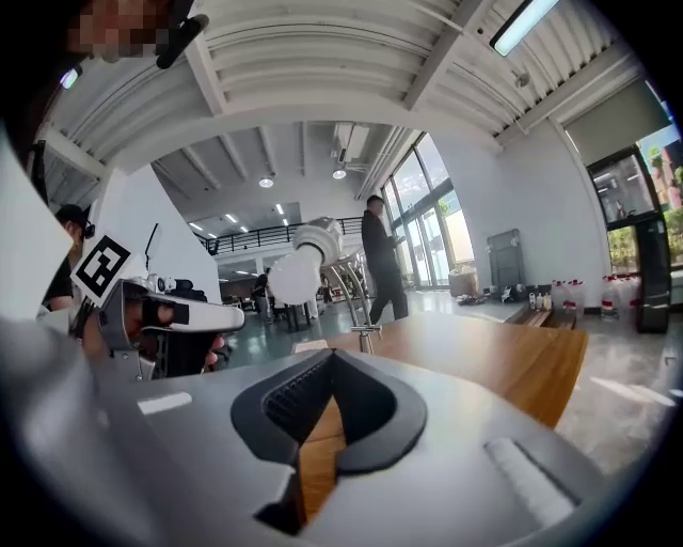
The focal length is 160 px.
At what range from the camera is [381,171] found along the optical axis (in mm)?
5778

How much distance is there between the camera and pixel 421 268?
5.18 meters

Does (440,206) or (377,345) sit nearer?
(377,345)

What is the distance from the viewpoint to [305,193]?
748.5cm

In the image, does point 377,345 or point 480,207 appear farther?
point 480,207

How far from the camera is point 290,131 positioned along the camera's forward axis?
4920 millimetres

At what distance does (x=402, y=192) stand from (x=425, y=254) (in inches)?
98.21

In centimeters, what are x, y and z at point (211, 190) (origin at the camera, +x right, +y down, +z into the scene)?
(-624.9, -401.1, 634.9)

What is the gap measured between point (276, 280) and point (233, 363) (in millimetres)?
2438

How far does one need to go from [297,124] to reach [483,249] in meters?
6.98

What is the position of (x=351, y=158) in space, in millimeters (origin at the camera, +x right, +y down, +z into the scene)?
(559, -4410, 5567)

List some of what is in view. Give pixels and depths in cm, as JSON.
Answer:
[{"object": "lamp", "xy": [312, 261], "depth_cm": 15.9}]

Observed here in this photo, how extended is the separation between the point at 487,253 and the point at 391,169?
4.75 meters

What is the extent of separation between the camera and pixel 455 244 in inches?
143.37

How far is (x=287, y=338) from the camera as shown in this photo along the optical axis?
2716 mm

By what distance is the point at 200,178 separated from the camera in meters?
5.29

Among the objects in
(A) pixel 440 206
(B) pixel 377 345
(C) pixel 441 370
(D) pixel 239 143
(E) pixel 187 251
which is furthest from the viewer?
(D) pixel 239 143

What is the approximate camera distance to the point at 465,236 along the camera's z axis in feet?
10.71
